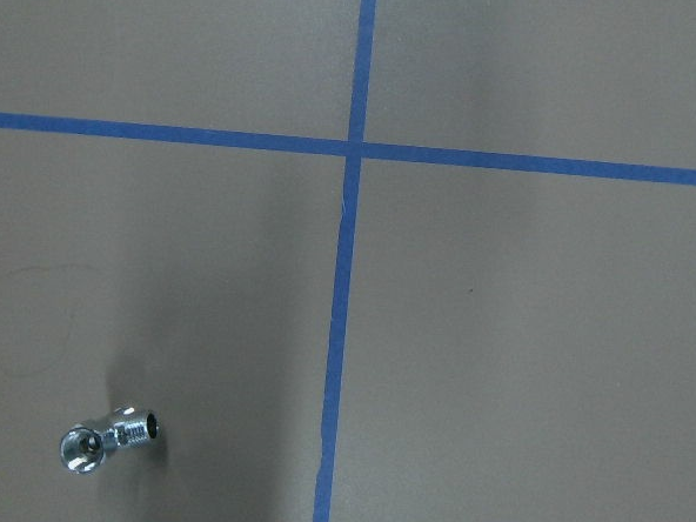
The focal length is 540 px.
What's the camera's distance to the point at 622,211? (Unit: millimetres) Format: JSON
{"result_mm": 344}
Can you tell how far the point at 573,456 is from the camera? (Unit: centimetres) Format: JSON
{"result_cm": 33.7}
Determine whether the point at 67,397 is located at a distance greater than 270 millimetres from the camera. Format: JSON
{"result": true}
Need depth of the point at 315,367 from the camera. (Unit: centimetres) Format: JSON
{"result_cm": 34.2}
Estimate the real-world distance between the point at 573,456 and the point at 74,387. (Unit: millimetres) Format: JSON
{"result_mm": 316}
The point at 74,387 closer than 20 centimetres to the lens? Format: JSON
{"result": false}
